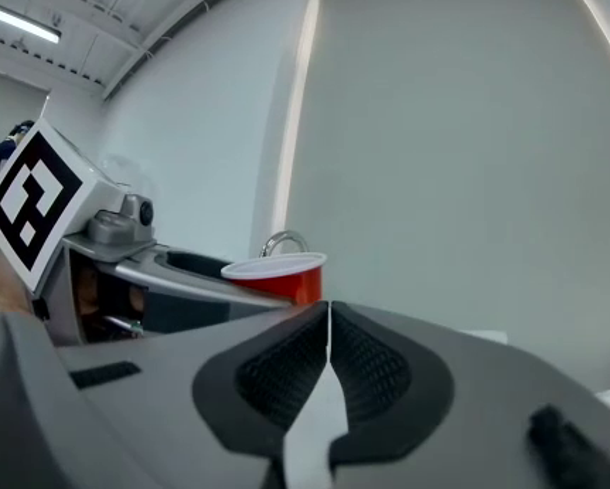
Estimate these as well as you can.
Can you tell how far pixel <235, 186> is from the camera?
776 mm
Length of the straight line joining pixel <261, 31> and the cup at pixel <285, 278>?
1231 mm
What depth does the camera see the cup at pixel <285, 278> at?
121 mm
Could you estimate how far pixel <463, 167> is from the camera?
547 mm
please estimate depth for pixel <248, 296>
106 mm
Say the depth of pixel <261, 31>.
732 mm
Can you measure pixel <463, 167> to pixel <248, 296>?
741 mm
